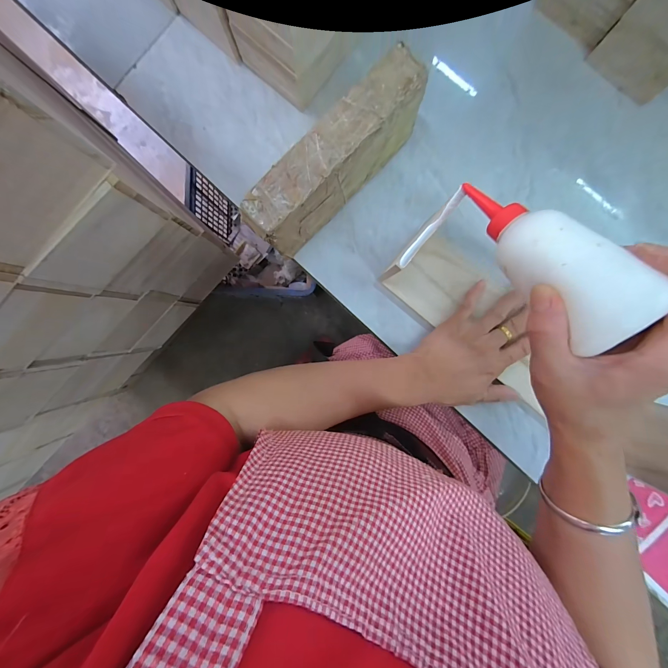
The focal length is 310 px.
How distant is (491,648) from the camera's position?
157mm

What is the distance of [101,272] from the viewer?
1.079 feet

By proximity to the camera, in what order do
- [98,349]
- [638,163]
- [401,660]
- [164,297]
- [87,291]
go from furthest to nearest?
[164,297] > [98,349] > [638,163] > [87,291] > [401,660]

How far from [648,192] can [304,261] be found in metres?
0.427

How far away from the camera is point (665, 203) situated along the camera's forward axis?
37.2 centimetres

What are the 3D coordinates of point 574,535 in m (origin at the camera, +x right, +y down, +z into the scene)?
(0.189, 0.158, 0.241)

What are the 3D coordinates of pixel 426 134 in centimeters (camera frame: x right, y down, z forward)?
(11.3, -24.4, 37.4)

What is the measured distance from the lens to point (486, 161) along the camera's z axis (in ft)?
1.217

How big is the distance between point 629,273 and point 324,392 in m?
0.228

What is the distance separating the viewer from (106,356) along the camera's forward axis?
1.594ft

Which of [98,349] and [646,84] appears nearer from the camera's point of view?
[646,84]

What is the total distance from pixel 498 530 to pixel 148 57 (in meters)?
0.609

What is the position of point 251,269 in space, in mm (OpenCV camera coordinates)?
(-283, -223, 1050)

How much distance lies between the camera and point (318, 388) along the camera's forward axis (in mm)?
287

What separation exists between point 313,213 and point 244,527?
0.276 meters

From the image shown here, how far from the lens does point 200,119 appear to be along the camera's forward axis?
1.249 ft

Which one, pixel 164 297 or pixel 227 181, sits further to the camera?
pixel 164 297

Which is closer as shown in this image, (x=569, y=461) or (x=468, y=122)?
(x=569, y=461)

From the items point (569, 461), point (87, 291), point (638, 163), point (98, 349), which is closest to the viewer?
point (569, 461)

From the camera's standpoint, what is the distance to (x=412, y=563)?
17.5 centimetres

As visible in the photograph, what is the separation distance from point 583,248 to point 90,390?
68.5cm

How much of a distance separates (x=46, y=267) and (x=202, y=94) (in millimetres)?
277

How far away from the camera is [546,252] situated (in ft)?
0.644
